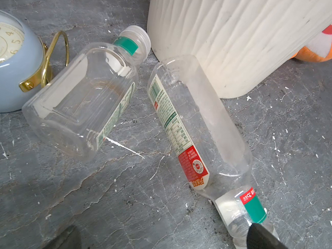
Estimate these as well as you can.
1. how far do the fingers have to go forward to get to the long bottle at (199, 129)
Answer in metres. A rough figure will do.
0.09 metres.
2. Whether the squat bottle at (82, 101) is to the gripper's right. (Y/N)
N.
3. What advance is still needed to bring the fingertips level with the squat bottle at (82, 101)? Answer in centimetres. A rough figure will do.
9 centimetres.
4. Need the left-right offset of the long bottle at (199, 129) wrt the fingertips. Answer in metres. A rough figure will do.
Right 0.03 metres.
